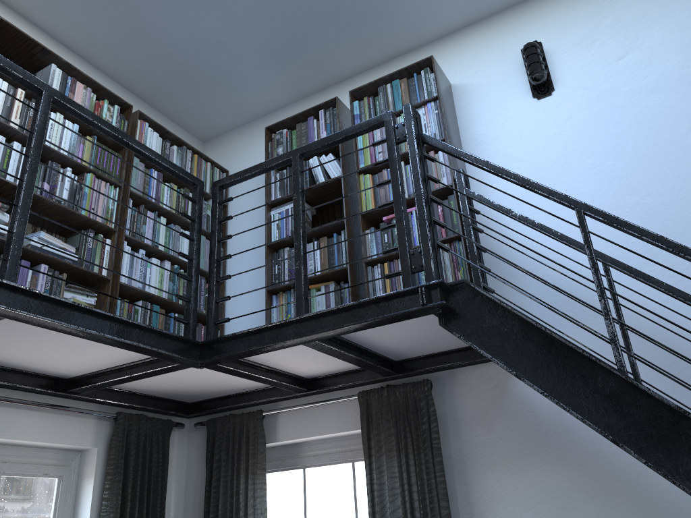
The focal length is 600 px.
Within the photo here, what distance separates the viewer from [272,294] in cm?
347

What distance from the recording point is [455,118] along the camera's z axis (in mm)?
3492

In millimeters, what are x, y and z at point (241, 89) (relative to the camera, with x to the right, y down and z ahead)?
(-724, -1012, 4154)

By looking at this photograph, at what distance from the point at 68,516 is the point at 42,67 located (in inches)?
94.2

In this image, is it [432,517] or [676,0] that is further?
[676,0]

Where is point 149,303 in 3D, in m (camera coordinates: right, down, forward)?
(-1.11, 0.39, 3.38)

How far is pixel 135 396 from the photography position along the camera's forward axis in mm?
3369

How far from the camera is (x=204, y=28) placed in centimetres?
364

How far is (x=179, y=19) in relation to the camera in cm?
357

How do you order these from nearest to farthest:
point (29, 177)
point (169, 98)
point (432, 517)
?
point (29, 177) → point (432, 517) → point (169, 98)

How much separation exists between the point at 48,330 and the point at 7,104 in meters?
1.28

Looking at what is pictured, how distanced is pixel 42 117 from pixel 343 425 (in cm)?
207

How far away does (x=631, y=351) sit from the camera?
2.35 m

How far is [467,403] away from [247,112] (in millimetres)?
2622

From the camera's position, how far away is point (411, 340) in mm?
2774

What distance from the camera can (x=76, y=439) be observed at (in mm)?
3039

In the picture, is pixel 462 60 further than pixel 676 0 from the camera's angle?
Yes

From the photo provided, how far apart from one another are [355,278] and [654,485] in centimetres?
163

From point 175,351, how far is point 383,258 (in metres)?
1.15

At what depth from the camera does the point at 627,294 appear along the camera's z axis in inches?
107

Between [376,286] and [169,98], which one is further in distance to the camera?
[169,98]

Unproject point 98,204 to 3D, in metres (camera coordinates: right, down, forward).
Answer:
(-1.34, -0.16, 3.23)

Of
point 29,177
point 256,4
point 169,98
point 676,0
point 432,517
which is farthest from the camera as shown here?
point 169,98
